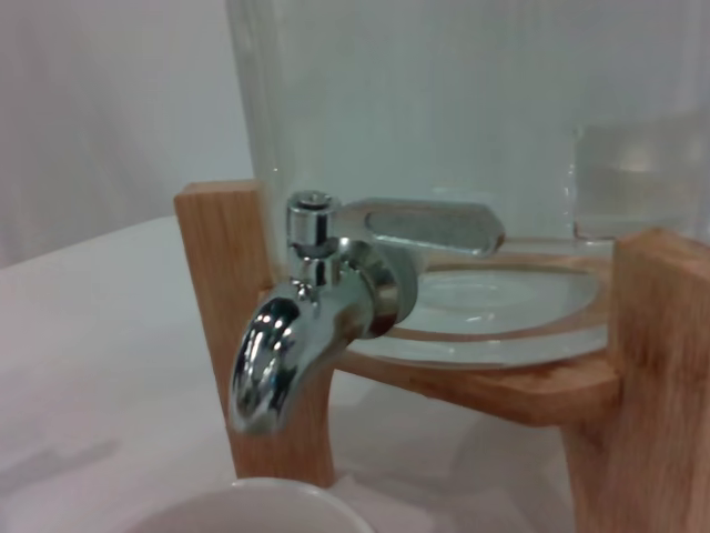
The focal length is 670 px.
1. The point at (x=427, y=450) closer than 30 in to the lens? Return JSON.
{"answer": true}
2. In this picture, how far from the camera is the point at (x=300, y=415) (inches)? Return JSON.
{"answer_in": 12}
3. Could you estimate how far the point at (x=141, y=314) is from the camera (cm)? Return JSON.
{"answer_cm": 50}
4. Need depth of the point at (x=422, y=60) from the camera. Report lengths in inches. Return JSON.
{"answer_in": 7}
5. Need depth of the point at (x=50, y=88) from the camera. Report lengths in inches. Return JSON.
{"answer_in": 30}
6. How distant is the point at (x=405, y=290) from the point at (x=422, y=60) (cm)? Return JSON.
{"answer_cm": 6}
